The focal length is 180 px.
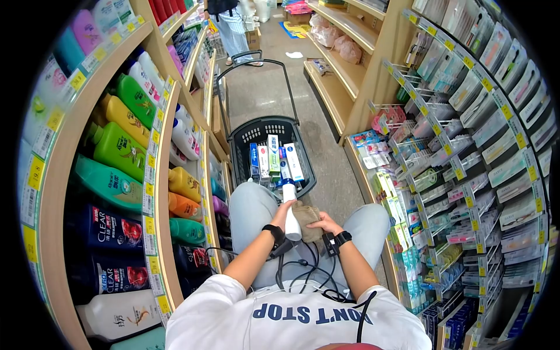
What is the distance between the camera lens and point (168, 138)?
393 mm

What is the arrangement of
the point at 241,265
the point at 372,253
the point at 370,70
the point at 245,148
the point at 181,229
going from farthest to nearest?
the point at 245,148
the point at 370,70
the point at 372,253
the point at 181,229
the point at 241,265

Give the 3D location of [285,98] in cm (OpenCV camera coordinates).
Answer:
(-6.1, -78.3, 149.2)

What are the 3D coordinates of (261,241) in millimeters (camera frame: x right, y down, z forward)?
(-79, 151, 450)

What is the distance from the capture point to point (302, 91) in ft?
4.94

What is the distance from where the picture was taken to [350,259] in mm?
448

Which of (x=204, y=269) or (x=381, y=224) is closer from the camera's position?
(x=204, y=269)

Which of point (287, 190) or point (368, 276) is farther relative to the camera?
point (287, 190)

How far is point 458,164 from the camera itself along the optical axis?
0.40 meters

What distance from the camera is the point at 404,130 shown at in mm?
827

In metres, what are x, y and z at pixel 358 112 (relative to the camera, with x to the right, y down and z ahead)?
(0.404, -0.433, 0.965)

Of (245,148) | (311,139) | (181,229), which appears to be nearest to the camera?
(181,229)

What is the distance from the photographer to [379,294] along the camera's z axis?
319 mm

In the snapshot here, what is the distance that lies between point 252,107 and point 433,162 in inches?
56.05

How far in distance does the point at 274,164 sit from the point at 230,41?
1782 millimetres

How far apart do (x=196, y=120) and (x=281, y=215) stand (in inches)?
23.85

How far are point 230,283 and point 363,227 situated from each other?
0.42 m

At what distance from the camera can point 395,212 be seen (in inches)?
33.90

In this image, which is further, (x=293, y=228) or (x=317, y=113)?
(x=317, y=113)

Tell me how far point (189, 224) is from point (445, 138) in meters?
0.89

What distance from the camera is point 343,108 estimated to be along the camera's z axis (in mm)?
1251

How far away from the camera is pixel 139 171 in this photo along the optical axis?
0.28 metres

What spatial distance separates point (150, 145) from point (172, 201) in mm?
176
